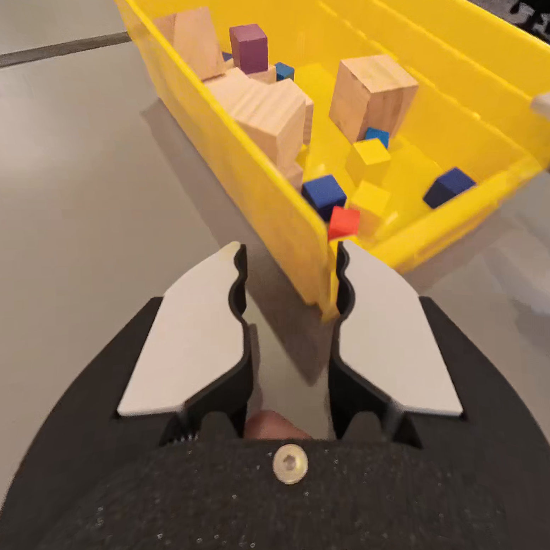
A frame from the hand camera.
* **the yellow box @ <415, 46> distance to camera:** 22.7cm
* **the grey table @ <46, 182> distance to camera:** 23.8cm
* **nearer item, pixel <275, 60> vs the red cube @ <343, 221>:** the red cube @ <343, 221>
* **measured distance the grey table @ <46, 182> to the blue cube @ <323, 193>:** 21.8cm
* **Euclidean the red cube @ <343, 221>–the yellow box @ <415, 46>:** 17.3cm
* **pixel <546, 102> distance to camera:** 14.5cm
